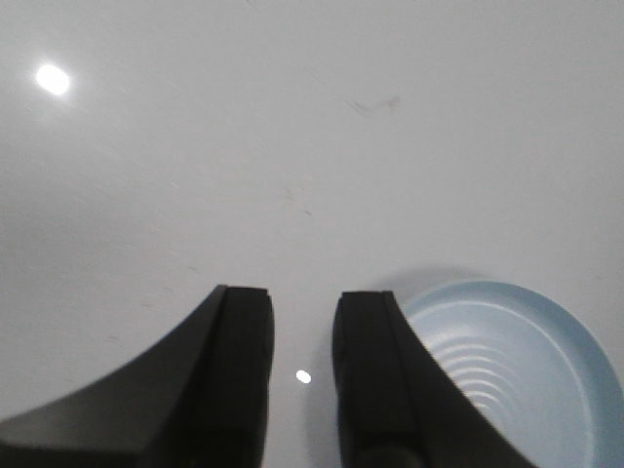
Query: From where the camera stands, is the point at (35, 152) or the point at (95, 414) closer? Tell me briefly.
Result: Closer: the point at (95, 414)
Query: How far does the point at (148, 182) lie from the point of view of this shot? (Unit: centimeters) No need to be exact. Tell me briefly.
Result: Depth: 27 cm.
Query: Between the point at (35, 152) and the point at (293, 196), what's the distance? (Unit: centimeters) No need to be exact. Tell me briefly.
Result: roughly 14 cm
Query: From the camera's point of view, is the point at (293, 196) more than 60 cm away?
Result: no
